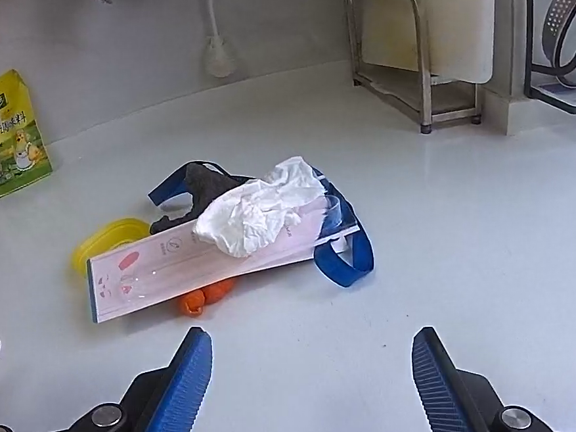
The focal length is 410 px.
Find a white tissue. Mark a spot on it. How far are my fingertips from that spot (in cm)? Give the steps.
Where the fingertips would meet: pixel (314, 355), depth ≈ 12.9 cm
White tissue: pixel (245, 218), depth ≈ 22.8 cm
Ahead = object depth - fingertip depth = 22.8 - 12.9 = 9.9 cm
Right of the fingertips ≈ -3.9 cm
Down from the fingertips ≈ -5.1 cm
Total distance = √(ahead² + right² + down²) = √(9.9² + (-3.9)² + (-5.1)²) = 11.8 cm
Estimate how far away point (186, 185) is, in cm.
31.4
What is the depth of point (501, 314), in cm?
22.4
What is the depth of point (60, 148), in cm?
51.7
